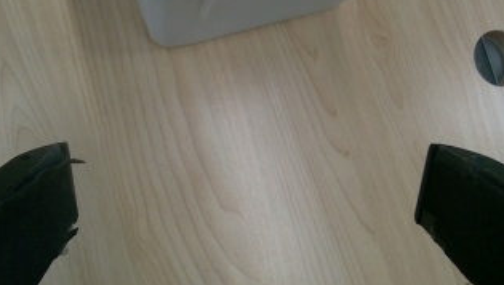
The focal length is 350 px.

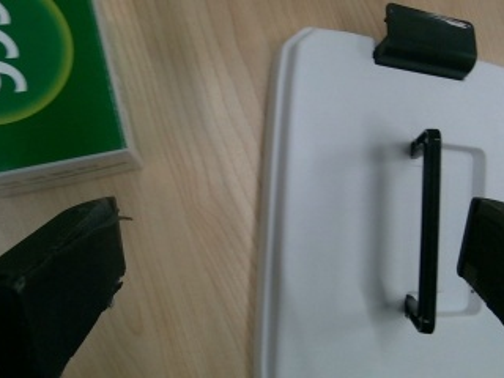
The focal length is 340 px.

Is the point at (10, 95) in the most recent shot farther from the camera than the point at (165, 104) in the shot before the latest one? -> No
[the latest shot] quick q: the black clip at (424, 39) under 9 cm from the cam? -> No
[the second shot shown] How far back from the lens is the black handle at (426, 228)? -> 16.9 cm
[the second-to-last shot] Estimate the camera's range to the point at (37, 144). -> 22.7 cm
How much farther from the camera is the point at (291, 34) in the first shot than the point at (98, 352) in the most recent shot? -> 8.7 cm
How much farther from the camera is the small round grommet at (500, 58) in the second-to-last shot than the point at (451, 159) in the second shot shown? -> 10.4 cm
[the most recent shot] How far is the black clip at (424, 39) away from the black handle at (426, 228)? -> 11.6 cm
